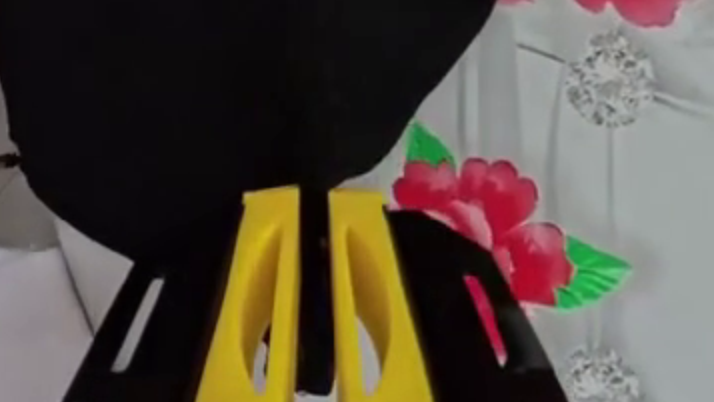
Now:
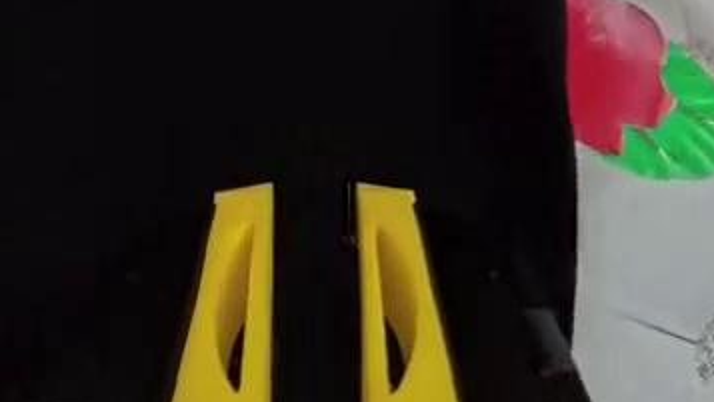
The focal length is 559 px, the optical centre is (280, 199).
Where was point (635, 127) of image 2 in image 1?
out of view
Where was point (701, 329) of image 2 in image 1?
out of view
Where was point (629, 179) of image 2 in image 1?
out of view
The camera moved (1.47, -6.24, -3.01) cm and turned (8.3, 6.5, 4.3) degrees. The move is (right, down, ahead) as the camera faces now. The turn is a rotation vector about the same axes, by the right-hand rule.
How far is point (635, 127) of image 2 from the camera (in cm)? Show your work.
Same point in image 1: out of view, so can't triangulate
Depth ≈ 21.8 cm
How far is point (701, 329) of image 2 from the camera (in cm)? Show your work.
Same point in image 1: out of view, so can't triangulate
Depth ≈ 19.4 cm
